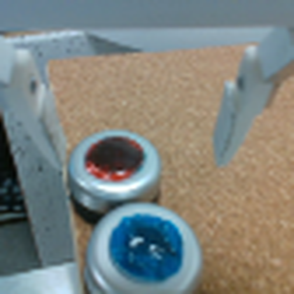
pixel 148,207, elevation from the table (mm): 39
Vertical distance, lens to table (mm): 225
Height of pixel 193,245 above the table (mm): 39
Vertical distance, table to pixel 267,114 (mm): 0
